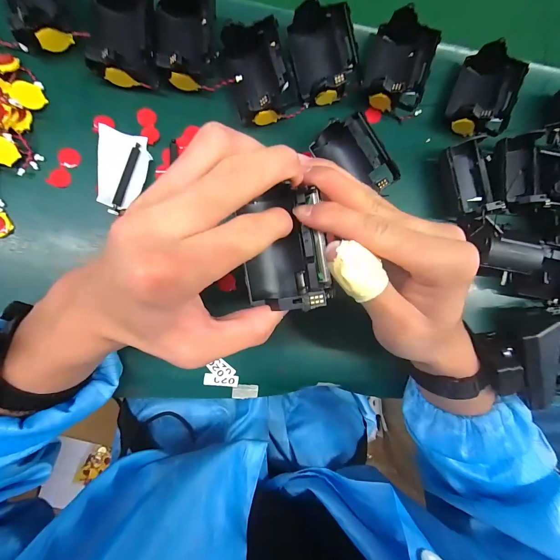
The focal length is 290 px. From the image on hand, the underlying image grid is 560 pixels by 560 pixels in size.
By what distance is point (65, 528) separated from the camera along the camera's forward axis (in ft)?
0.654

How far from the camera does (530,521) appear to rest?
0.233m

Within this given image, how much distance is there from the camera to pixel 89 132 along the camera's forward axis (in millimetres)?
242

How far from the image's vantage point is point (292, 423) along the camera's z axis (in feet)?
1.309

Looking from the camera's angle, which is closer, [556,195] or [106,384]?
[106,384]

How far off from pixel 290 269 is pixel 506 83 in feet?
0.975

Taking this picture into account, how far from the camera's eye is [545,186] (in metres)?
0.290

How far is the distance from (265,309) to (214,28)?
0.777 feet

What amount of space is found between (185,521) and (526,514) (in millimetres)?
274

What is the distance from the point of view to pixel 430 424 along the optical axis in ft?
0.801

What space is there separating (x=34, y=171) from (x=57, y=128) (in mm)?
40

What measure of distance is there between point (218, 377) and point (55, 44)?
0.300m

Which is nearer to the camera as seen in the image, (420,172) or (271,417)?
(420,172)

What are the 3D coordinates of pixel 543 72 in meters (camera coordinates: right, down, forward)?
(0.290, -0.228, 0.315)

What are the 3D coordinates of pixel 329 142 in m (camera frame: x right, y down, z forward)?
(0.047, -0.128, 0.269)

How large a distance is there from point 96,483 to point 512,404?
1.130ft

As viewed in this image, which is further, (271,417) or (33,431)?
(271,417)

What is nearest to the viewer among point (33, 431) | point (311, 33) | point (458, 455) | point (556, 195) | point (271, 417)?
point (33, 431)

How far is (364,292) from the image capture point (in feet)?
0.528

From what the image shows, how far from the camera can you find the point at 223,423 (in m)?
0.417

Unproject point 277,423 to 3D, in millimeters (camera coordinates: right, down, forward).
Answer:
(-3, 197, 394)

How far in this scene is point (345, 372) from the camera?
279mm

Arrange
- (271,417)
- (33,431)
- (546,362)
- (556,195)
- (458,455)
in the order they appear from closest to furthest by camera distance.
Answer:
(33,431), (546,362), (458,455), (556,195), (271,417)
